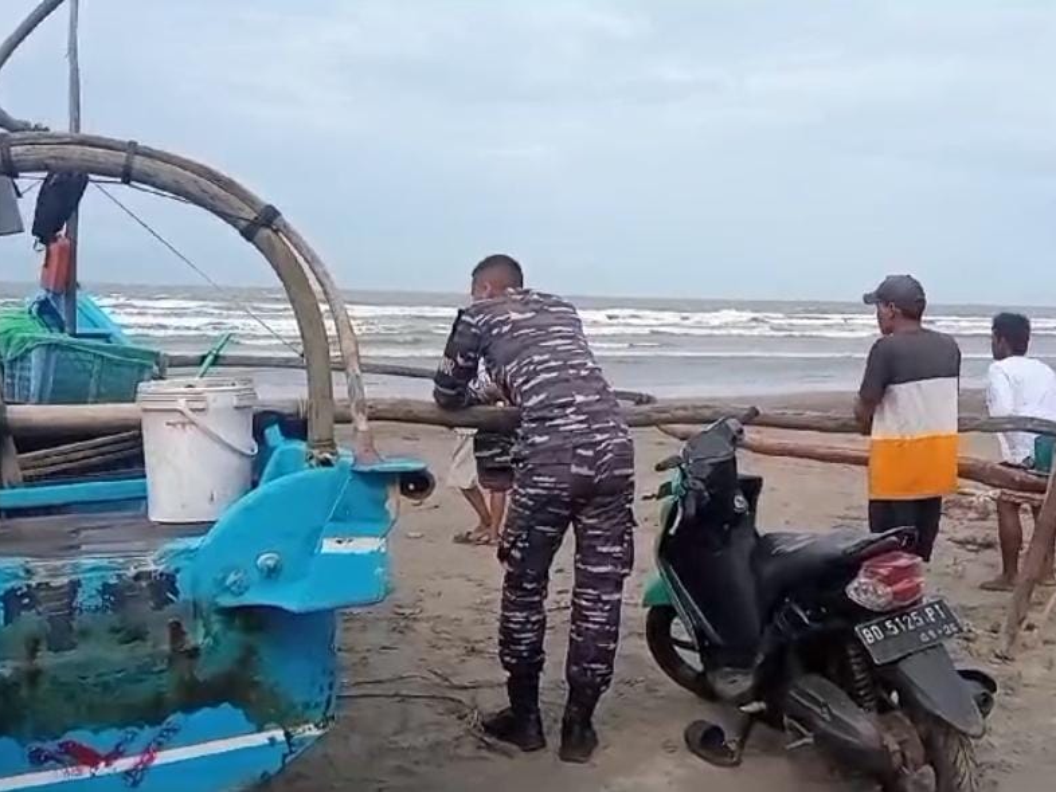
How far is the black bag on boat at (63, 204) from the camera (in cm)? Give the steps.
Opposite edges: (70, 171), (41, 245)
Physical span ≈ 30.1 cm
Span in pixels = √((70 - 41)² + (245 - 171)²) = 79 px
Focal length ≈ 1380 px
Depth = focal length · physical span / span in pixels = 1380 · 30.1 / 79 = 525.8 cm
